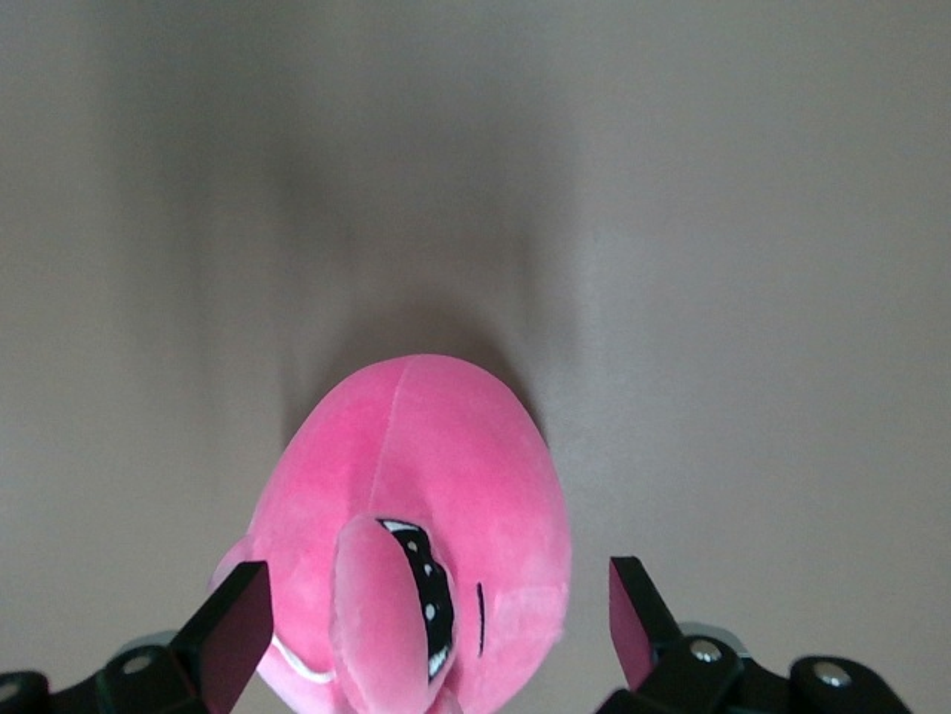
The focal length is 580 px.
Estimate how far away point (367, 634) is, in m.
0.170
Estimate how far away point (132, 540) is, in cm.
37.1
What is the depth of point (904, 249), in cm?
31.6
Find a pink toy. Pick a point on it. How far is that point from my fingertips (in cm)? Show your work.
Where the fingertips would meet: pixel (441, 569), depth ≈ 16.4 cm
Pink toy: pixel (407, 528), depth ≈ 19.8 cm
Ahead = object depth - fingertip depth = 19.8 - 16.4 = 3.4 cm
Right of the fingertips ≈ -1.4 cm
Down from the fingertips ≈ -0.1 cm
Total distance = √(ahead² + right² + down²) = √(3.4² + (-1.4)² + (-0.1)²) = 3.7 cm
